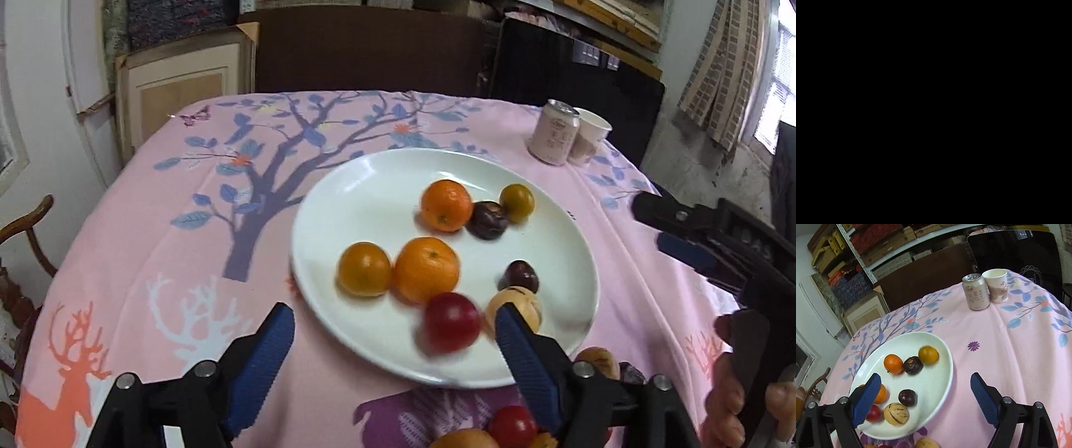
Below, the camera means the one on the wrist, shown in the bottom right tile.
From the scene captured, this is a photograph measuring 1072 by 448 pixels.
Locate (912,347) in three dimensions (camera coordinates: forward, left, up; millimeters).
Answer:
(305, 53, -28)

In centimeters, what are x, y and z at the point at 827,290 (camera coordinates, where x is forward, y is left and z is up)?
(105.0, 127.7, 57.3)

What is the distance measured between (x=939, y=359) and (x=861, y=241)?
1.125m

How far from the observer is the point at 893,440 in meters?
0.155

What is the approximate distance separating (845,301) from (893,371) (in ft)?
4.845

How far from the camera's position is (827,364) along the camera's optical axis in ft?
3.112

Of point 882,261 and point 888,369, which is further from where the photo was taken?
point 882,261

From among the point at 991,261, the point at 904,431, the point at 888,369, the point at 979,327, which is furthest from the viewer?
the point at 991,261

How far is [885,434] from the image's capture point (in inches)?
5.77

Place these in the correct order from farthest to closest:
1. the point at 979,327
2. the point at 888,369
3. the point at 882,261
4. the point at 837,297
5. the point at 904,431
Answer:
the point at 837,297, the point at 882,261, the point at 979,327, the point at 888,369, the point at 904,431

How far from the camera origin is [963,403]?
0.568ft

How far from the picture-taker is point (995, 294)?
0.304 metres

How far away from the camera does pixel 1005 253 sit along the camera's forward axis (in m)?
0.710

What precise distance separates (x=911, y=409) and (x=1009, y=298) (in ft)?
1.223

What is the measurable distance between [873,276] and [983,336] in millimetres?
1184

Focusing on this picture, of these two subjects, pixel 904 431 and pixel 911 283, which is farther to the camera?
pixel 911 283

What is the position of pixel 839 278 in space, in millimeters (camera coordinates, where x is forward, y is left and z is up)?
(1041, 1072, 687)

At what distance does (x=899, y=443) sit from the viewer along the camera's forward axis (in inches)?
5.85

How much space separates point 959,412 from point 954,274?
101.6cm

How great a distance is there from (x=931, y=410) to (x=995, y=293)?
315 mm

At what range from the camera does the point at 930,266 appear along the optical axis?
926 mm

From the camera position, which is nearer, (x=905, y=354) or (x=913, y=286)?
(x=905, y=354)

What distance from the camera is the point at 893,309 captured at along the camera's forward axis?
1.136 m
